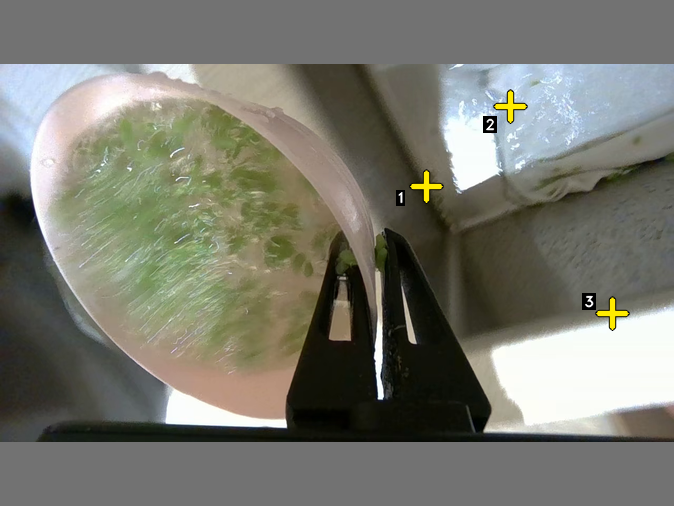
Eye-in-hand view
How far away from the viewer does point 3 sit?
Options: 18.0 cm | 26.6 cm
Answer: 26.6 cm
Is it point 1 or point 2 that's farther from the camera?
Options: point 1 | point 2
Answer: point 1
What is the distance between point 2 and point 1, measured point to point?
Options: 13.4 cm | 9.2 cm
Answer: 13.4 cm
